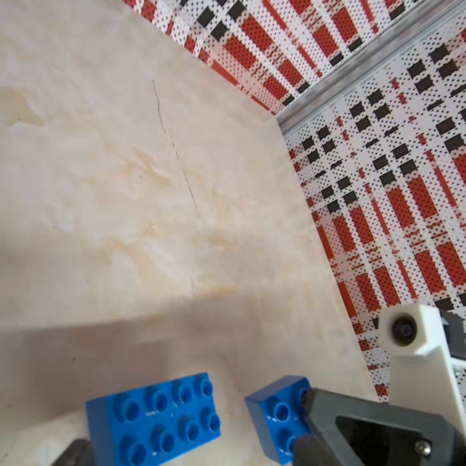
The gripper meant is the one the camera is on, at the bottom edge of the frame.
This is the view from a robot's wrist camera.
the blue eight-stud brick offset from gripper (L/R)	left by 1.7cm
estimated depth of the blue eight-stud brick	14.4cm
